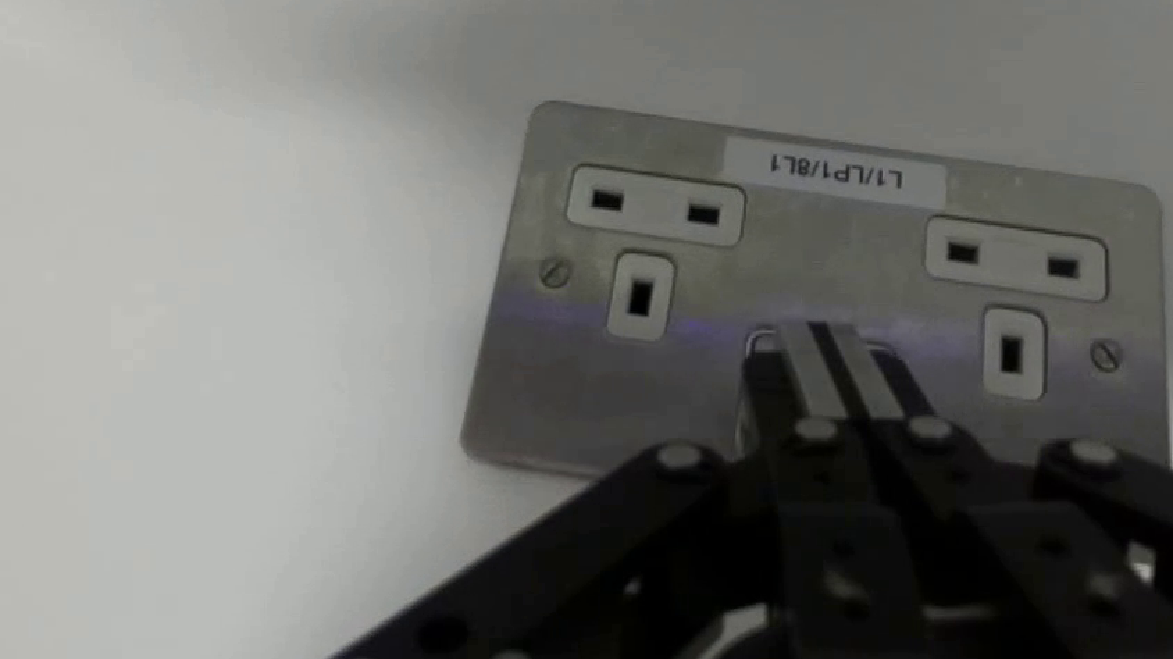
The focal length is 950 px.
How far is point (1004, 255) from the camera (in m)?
0.212
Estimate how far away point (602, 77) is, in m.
0.231
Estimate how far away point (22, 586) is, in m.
0.189
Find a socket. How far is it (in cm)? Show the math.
Location: (838, 242)
Edge pixels: (494, 279), (1166, 375)
Apparent size = sqrt((1166 - 494)^2 + (375 - 279)^2) = 679 px
True size: about 14.6 cm
Depth = focal length * true size / apparent size = 950 * 14.6 / 679 = 20.4 cm
